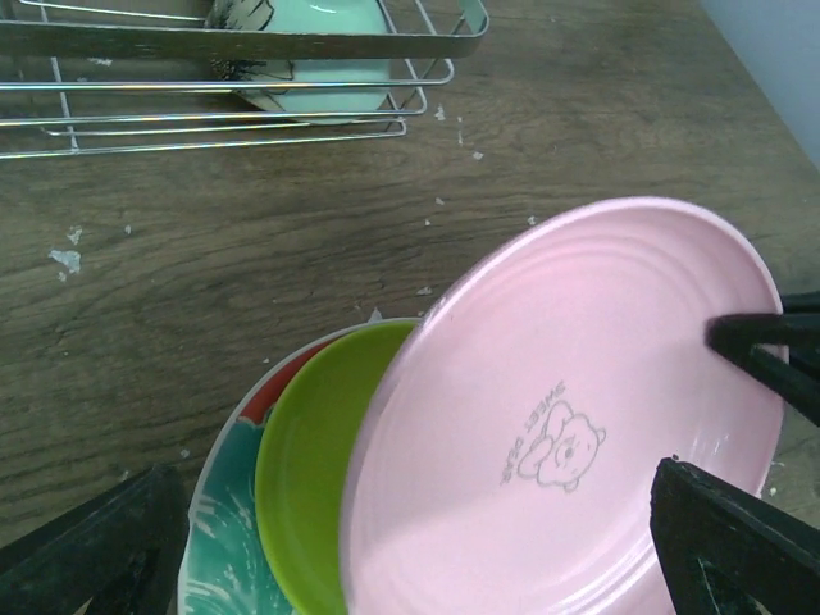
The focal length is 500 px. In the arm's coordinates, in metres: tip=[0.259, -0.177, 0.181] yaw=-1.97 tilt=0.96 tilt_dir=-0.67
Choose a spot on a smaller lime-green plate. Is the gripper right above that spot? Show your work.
Smaller lime-green plate: at (301, 474)
Where the gripper would land: (350, 518)
Gap right in the image ~ -0.002 m
Gap up in the image ~ 0.024 m
Image right, in the arm's axes = (cos(yaw), sin(yaw)) = (cos(-1.97), sin(-1.97)) = (-0.389, -0.921)
Image up, in the arm's axes = (-sin(yaw), cos(yaw)) = (0.921, -0.389)
Move = gap right * image right + gap up * image up = -0.002 * (-0.389, -0.921) + 0.024 * (0.921, -0.389) = (0.023, -0.007) m
New position = tip + move = (0.259, -0.177) + (0.023, -0.007) = (0.282, -0.184) m
Distance to move = sqrt(0.023**2 + (-0.007)**2) = 0.024 m
Lined up (within 0.02 m)? 0.024 >= 0.02, so no
